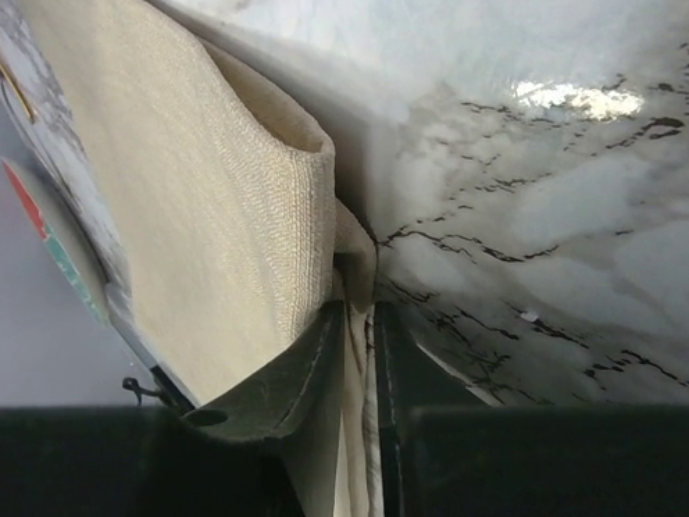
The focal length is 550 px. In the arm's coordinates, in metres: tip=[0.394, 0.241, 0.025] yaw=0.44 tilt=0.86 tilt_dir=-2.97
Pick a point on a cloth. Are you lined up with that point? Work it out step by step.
Cloth: pixel (213, 166)
Going straight down, the gripper lands at: (375, 303)
Gap right in the picture ≈ -0.077 m
Gap up in the picture ≈ 0.013 m
Picture right, in the arm's axes = (cos(yaw), sin(yaw)) = (cos(0.44), sin(0.44)) = (0.905, 0.426)
Picture up, in the arm's axes = (-sin(yaw), cos(yaw)) = (-0.426, 0.905)
Move = gap right × picture right + gap up × picture up = -0.077 × (0.905, 0.426) + 0.013 × (-0.426, 0.905) = (-0.075, -0.021) m
Goal = tip + move = (0.394, 0.241) + (-0.075, -0.021) = (0.319, 0.220) m
Length of the move = √((-0.075)² + (-0.021)²) = 0.078 m
Lined up (within 0.02 m)? 0.078 ≥ 0.02, so no
